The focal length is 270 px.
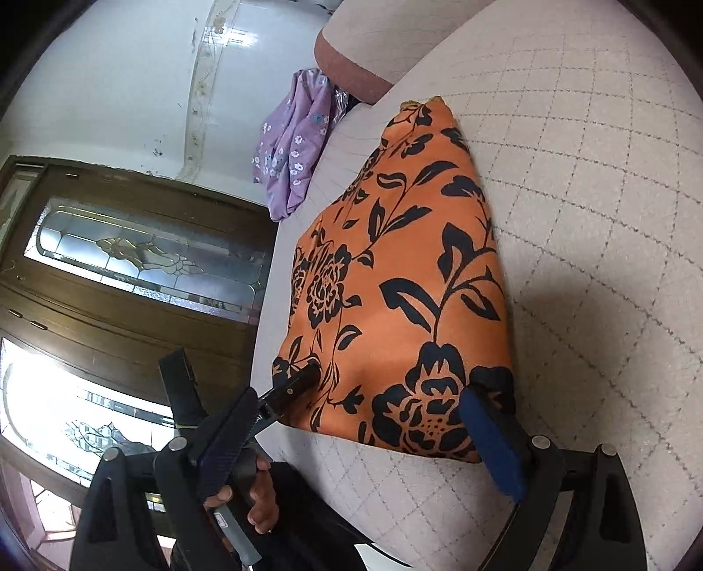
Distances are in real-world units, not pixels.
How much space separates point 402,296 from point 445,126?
0.498 feet

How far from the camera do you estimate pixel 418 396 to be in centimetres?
12.4

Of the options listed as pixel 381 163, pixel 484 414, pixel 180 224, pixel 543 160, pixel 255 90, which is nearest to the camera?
pixel 484 414

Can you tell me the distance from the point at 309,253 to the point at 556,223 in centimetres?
24.9

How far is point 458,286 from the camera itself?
0.124m

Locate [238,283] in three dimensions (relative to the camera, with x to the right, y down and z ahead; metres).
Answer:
(-0.552, -0.106, 1.152)

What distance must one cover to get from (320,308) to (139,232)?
1.273 metres

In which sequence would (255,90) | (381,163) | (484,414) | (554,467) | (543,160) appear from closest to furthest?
(554,467)
(484,414)
(543,160)
(381,163)
(255,90)

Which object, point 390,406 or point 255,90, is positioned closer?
point 390,406

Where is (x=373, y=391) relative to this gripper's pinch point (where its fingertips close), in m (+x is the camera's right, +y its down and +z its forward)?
(0.008, 0.012, 0.019)

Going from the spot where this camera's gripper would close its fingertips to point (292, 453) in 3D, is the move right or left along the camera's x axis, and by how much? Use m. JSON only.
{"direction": "left", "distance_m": 0.093}

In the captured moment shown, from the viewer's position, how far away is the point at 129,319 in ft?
2.707

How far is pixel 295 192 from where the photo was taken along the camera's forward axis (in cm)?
66.3

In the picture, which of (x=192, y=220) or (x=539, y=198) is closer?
(x=539, y=198)

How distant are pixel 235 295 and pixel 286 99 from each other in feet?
2.783

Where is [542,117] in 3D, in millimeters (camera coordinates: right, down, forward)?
(136, -138, 123)

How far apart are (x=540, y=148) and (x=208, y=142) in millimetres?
1313

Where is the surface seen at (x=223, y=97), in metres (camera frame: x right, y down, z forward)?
(-0.514, -0.805, 0.694)

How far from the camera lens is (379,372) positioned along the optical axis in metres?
0.148

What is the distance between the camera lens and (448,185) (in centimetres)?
14.7

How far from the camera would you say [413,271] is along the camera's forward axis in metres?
0.145

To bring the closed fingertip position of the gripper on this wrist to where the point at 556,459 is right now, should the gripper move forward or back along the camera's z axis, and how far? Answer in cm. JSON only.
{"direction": "back", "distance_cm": 7.5}

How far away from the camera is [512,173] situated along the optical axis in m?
0.148

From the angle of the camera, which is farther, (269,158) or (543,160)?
(269,158)

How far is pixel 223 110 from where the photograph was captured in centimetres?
75.8

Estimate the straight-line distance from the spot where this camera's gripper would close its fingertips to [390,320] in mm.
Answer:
39

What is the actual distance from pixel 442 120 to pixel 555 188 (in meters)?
0.118
